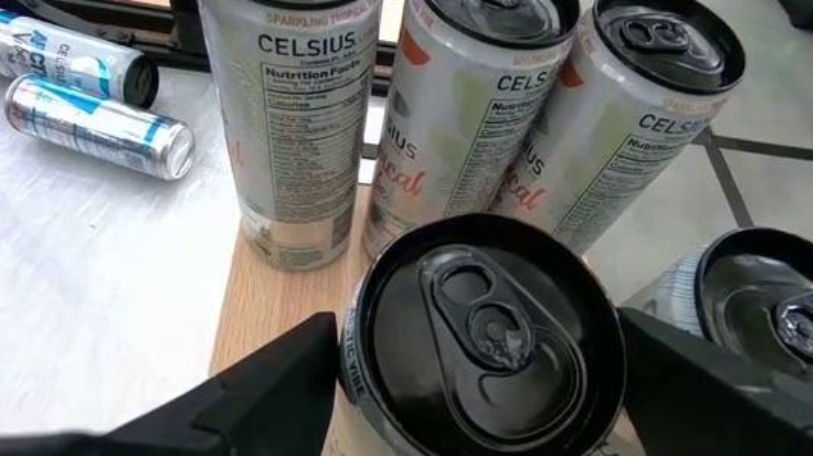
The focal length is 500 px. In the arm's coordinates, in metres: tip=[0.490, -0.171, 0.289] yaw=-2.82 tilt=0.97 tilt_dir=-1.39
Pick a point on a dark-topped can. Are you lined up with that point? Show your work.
Dark-topped can: pixel (484, 333)
Going straight down, the gripper lands at: (470, 339)
Offset right in the image ≈ 0.000 m
Offset up in the image ≈ -0.003 m
Image right, in the arm's axes = (cos(yaw), sin(yaw)) = (cos(-2.82), sin(-2.82)) = (-0.949, -0.316)
Image up, in the arm's axes = (-sin(yaw), cos(yaw)) = (0.316, -0.949)
Move = offset right * image right + offset up * image up = 0.000 * (-0.949, -0.316) + (-0.003) * (0.316, -0.949) = (-0.001, 0.003) m
Goal = tip + move = (0.490, -0.171) + (-0.001, 0.003) = (0.489, -0.168) m
Length of the move = sqrt((-0.001)^2 + 0.003^2) = 0.003 m
Lined up (within 0.02 m)? 0.003 < 0.02, so yes
